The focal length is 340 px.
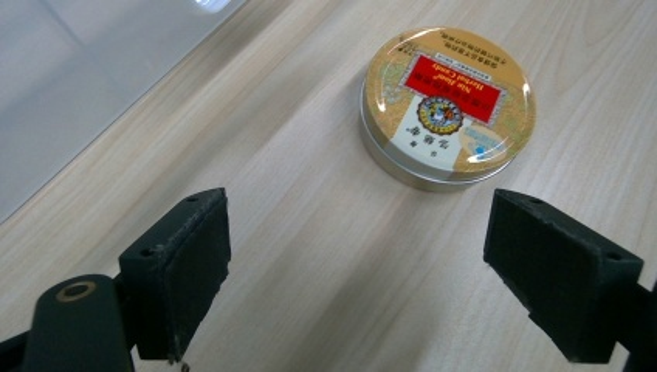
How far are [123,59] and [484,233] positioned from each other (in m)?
0.18

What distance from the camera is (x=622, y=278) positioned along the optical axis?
0.06 m

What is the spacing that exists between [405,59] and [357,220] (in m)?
0.07

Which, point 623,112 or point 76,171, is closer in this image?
point 76,171

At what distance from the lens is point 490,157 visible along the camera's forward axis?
125mm

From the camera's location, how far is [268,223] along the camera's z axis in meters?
0.14

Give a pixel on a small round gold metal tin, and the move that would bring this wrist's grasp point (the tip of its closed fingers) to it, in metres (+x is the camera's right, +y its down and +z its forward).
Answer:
[448,104], offset (0.038, -0.039, 0.020)

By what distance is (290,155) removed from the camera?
148mm

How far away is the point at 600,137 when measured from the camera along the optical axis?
0.16 meters

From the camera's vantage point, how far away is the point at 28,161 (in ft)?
0.46

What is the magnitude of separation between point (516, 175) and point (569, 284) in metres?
0.09

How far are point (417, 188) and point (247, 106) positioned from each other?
8.6 cm

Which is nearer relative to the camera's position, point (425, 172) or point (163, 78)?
point (425, 172)

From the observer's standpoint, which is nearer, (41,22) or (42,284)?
(42,284)

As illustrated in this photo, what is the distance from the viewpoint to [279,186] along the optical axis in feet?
0.47

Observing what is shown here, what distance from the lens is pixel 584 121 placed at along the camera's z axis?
162 millimetres

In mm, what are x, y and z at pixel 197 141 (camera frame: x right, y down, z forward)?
(-57, -19, 148)

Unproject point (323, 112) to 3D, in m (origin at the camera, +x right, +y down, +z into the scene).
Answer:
(-0.002, -0.034, 0.157)
